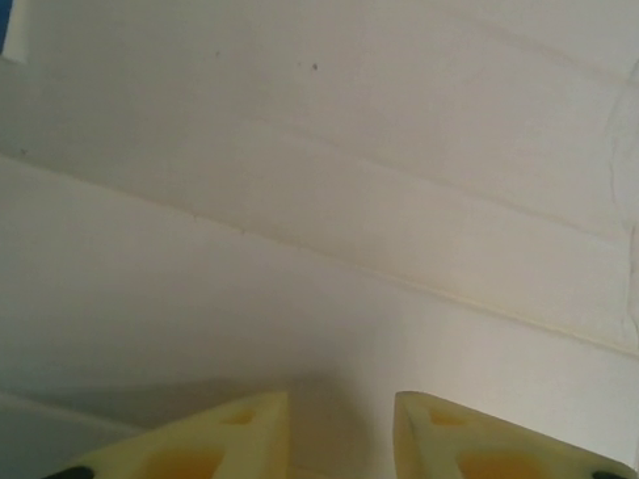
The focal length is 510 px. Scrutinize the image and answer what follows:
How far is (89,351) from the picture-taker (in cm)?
9.6

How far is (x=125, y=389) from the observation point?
9.7 cm

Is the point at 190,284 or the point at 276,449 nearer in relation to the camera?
the point at 276,449

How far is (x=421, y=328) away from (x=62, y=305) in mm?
73

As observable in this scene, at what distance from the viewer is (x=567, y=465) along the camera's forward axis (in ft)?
0.208

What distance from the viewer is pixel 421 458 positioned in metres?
0.067

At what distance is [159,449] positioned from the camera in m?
0.071

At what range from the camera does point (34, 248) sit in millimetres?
98

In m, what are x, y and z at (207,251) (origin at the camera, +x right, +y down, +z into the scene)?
(-0.023, 0.002, 0.106)

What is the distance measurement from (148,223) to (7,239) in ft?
0.083

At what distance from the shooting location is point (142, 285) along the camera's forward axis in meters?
0.102

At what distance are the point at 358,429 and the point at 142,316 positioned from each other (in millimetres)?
50

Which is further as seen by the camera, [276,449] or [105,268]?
[105,268]

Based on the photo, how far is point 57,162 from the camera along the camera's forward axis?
3.96 inches

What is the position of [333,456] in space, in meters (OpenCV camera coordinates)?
(0.003, 0.044, 0.104)

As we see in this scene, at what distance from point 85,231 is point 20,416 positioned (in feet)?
0.114
